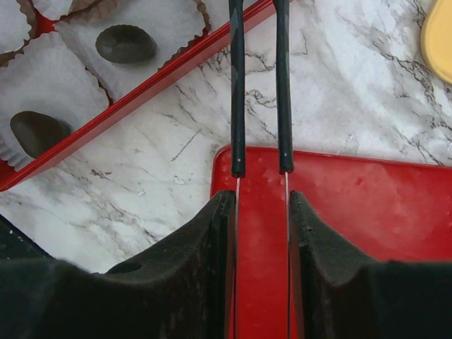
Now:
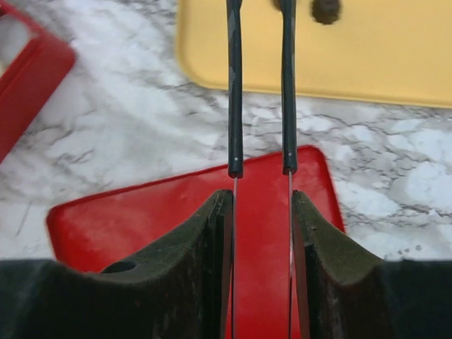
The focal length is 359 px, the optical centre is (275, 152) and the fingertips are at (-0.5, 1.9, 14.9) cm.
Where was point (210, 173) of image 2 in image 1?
[395, 167]
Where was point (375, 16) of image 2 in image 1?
out of view
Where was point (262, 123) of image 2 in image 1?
out of view
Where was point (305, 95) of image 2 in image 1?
out of view
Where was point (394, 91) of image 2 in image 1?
out of view
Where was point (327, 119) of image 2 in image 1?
out of view
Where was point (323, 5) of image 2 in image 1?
out of view
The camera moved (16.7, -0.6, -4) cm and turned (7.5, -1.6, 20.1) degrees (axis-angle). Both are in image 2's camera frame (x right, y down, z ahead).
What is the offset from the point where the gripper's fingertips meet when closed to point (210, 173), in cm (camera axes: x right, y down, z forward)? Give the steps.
In image 1: (395, 167)
Lens distortion: small
Corrected for the turn = (395, 167) rotated by (-7.5, 1.6, -20.1) degrees = (413, 169)
Parallax in x = 413 - 210 = 203 px
Pixels from centre = 413 - 275 = 138 px
Depth = (focal length * move right - pixels from centre * move ahead) / parallax = (359 * 16.7 - 138 * (-4)) / 203 = (5995.3 - (-552)) / 203 = 6547.3 / 203 = 32.3 cm
Right of the camera = (x - centre x) * depth / focal length = (210 - 275) * 32.3 / 359 = -5.8 cm
Down from the camera = (y - centre y) * depth / focal length = (173 - 152) * 32.3 / 359 = 1.9 cm
Offset = (right, down, depth) - fingertips = (-5.8, 1.9, 32.3) - (-0.5, 1.9, 14.9) = (-5.3, 0.0, 17.4) cm
Between the fingers? no
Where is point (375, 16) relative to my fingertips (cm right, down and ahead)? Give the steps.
In image 1: out of view, so can't triangulate
Depth by eye ≈ 33.3 cm
Right of the camera ≈ 9.4 cm
Down from the camera ≈ -12.8 cm
Offset = (right, down, depth) - fingertips = (9.4, -12.8, 33.3) - (-0.5, 1.9, 14.9) = (9.9, -14.7, 18.4) cm
Between the fingers? no
